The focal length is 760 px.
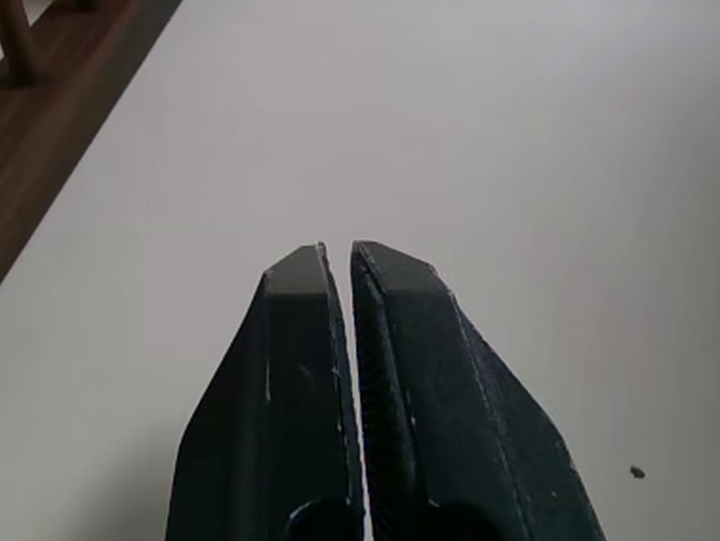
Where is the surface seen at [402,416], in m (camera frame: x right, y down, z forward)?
(0.004, 0.013, 0.068)

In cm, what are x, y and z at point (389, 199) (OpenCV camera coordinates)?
(0.7, -1.7, 18.0)

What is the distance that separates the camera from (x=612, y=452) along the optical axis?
5.43 inches

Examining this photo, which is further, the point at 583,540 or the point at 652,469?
the point at 652,469

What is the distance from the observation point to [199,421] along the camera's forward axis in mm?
70

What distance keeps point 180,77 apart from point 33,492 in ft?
0.430

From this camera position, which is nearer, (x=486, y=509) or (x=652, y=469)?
(x=486, y=509)

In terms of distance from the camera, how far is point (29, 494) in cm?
12.7

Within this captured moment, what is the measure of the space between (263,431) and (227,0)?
0.213 metres

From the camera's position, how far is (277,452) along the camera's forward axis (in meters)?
0.063

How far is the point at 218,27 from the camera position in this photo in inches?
9.24

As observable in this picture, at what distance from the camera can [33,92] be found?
0.172 meters

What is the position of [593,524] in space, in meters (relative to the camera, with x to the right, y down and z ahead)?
(0.019, 0.021, 0.065)

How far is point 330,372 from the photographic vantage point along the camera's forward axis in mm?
71

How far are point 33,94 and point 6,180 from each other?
3.1 centimetres

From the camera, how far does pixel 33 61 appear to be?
0.565ft

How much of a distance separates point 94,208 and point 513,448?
13.8 cm

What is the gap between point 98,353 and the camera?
14.9 cm

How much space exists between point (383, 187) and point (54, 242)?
0.080 meters

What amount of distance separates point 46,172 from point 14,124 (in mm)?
13
